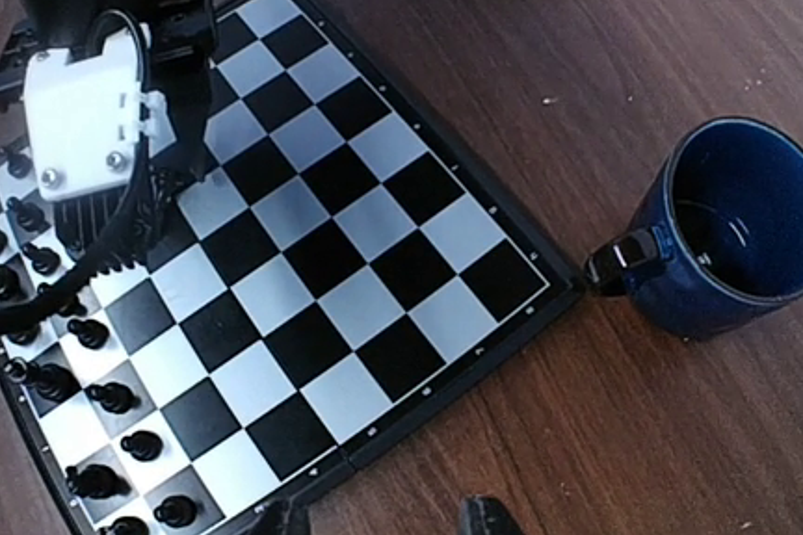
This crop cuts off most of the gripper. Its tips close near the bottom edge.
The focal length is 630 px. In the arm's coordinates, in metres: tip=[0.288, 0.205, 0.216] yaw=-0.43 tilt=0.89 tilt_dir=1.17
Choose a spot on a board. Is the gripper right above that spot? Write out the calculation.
Board: at (346, 275)
Spot straight below the gripper: (402, 504)
Offset right in the image: about -0.024 m
Offset up in the image: about 0.111 m
Image right, in the arm's axes = (cos(yaw), sin(yaw)) = (cos(-0.43), sin(-0.43)) = (0.909, -0.417)
Image up, in the arm's axes = (-sin(yaw), cos(yaw)) = (0.417, 0.909)
Move = offset right * image right + offset up * image up = -0.024 * (0.909, -0.417) + 0.111 * (0.417, 0.909) = (0.024, 0.111) m
New position = tip + move = (0.288, 0.205) + (0.024, 0.111) = (0.312, 0.316) m
Distance to move = sqrt(0.024^2 + 0.111^2) = 0.114 m
Lined up (within 0.02 m)? 0.114 >= 0.02, so no
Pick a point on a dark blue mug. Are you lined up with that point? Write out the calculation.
Dark blue mug: at (729, 238)
Spot straight below the gripper: (402, 504)
Offset right in the image: about 0.184 m
Offset up in the image: about 0.122 m
Image right, in the arm's axes = (cos(yaw), sin(yaw)) = (cos(-0.43), sin(-0.43)) = (0.909, -0.417)
Image up, in the arm's axes = (-sin(yaw), cos(yaw)) = (0.417, 0.909)
Move = offset right * image right + offset up * image up = 0.184 * (0.909, -0.417) + 0.122 * (0.417, 0.909) = (0.218, 0.034) m
New position = tip + move = (0.288, 0.205) + (0.218, 0.034) = (0.506, 0.239) m
Distance to move = sqrt(0.218^2 + 0.034^2) = 0.221 m
Lined up (within 0.02 m)? 0.221 >= 0.02, so no
